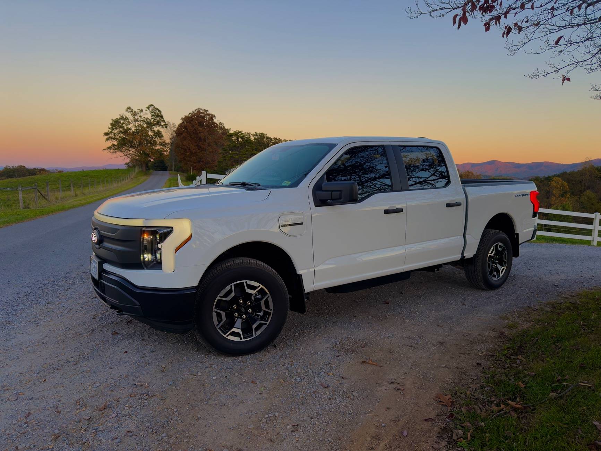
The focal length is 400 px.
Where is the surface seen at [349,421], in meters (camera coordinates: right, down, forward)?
(0.35, 1.42, 2.88)

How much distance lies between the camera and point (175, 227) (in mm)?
3312

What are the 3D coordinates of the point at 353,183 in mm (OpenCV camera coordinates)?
(500, -395, 3725)

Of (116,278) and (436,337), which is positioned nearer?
(116,278)

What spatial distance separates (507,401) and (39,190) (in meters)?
24.6

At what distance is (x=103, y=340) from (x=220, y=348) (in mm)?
1345

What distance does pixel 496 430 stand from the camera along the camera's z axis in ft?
8.84

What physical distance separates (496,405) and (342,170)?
8.39 ft

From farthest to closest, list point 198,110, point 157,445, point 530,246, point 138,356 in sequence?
point 198,110, point 530,246, point 138,356, point 157,445

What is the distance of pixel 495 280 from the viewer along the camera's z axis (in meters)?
5.98

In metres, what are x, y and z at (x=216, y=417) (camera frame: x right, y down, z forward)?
(-0.61, 1.40, 2.90)

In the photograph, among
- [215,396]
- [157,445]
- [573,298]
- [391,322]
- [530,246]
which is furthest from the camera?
[530,246]

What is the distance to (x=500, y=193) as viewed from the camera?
5805 millimetres

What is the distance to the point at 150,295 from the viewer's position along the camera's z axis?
10.9 ft

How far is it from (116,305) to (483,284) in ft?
16.1

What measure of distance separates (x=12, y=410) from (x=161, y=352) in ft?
3.94

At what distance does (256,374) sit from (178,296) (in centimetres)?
97

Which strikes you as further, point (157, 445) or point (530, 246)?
point (530, 246)

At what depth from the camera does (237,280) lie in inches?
142

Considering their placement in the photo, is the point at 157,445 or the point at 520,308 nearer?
the point at 157,445

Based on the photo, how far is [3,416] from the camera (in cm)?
284

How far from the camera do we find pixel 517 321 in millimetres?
4777

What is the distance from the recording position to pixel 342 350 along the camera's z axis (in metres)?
3.94
